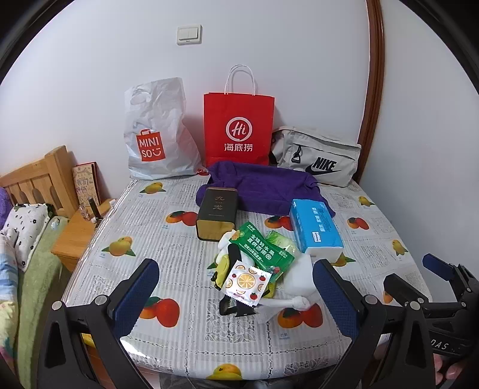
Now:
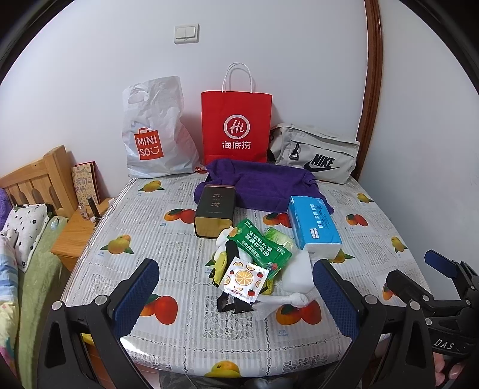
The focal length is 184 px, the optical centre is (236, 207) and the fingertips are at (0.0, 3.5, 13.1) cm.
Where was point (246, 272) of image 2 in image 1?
[248, 275]
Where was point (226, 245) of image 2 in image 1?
[228, 249]
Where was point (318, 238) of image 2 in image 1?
[320, 242]
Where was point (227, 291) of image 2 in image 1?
[229, 294]
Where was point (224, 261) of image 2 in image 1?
[226, 264]
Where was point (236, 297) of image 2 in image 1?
[239, 300]
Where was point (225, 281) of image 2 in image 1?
[227, 284]
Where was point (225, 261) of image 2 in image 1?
[227, 265]
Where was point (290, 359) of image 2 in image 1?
[292, 362]
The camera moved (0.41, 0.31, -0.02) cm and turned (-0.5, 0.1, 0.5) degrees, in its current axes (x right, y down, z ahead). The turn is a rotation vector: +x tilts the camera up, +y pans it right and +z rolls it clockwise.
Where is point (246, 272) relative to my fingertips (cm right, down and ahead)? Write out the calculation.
Same point in image 1: (248, 275)
Lens distortion: small
With the camera's turn undone = (248, 275) rotated by (0.5, -0.1, -0.5) degrees = (248, 273)
Shift in x = 248 - 246 = 2 px, too small to triangulate
Estimated depth ≈ 28.6 cm
Right of the camera ≈ 1.6 cm
Down from the camera ≈ 10.4 cm
Offset = (right, down, depth) - fingertips = (1.6, 10.4, 28.6) - (0.0, 3.5, 13.1) = (1.6, 6.9, 15.5) cm
Between the fingers? no
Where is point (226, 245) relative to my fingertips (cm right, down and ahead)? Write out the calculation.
Same point in image 1: (228, 249)
Lens distortion: small
With the camera's turn undone = (228, 249) rotated by (0.5, -0.1, -0.5) degrees = (228, 247)
Shift in x = 228 - 226 = 2 px, too small to triangulate
Estimated depth ≈ 33.2 cm
Right of the camera = (x - centre x) * depth / focal length = (226 - 236) * 33.2 / 184 = -1.8 cm
Down from the camera = (y - centre y) * depth / focal length = (245 - 207) * 33.2 / 184 = 6.9 cm
Offset = (right, down, depth) - fingertips = (-1.8, 6.9, 33.2) - (0.0, 3.5, 13.1) = (-1.8, 3.4, 20.1) cm
Between the fingers? no
